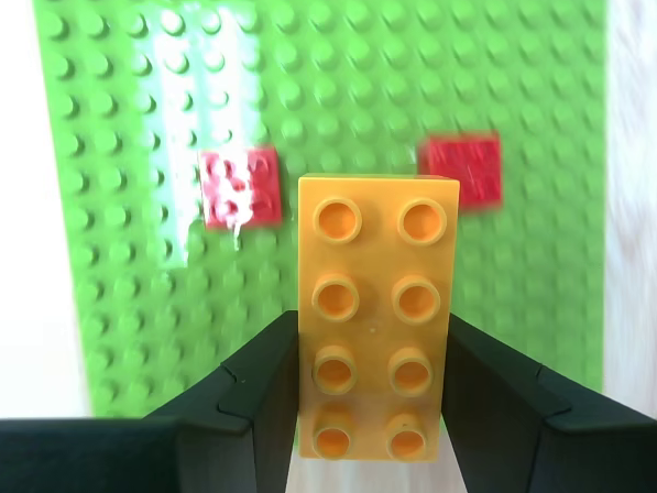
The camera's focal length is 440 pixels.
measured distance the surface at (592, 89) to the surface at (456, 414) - 7.5 in
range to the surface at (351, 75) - 7.8 in
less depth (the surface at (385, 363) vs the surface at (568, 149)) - the surface at (385, 363)
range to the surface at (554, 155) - 8.3 in
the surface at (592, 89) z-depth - 8.1 in
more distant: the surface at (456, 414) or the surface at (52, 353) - the surface at (52, 353)
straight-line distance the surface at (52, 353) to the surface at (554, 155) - 10.2 in
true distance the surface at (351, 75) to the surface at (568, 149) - 4.3 in
